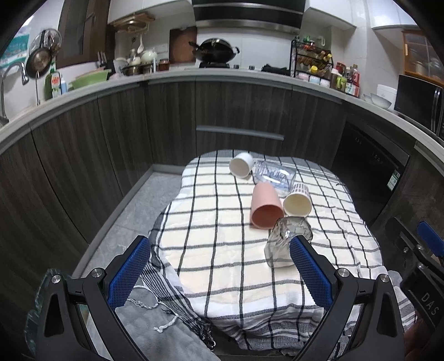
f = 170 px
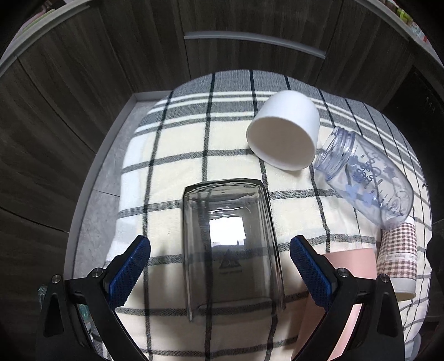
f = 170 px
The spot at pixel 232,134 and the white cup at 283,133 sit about 73 millimeters from each other.
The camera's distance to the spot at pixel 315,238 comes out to 147 millimeters.
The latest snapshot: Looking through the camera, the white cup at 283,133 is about 133 millimeters away.
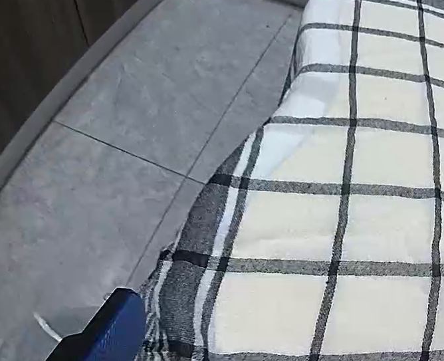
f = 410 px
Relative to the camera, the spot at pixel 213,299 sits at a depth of 207 millimeters.
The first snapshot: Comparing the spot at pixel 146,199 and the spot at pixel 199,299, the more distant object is the spot at pixel 146,199.
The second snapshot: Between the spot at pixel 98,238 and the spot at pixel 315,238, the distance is 833 millimeters.
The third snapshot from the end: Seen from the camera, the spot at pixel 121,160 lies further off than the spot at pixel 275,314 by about 682 millimeters.
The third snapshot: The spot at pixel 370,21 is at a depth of 324 millimeters.
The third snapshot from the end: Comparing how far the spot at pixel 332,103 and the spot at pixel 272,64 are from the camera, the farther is the spot at pixel 272,64.
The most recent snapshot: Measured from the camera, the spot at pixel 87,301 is 708 millimeters away.
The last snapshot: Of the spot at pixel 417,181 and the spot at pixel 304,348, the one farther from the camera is the spot at pixel 417,181.
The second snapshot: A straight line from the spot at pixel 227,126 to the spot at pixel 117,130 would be 886 millimeters long.
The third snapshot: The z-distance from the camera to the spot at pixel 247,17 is 1071 millimeters.
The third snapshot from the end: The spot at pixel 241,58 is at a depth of 1176 millimeters.
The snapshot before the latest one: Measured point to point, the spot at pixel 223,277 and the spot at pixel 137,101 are 1124 millimeters apart.
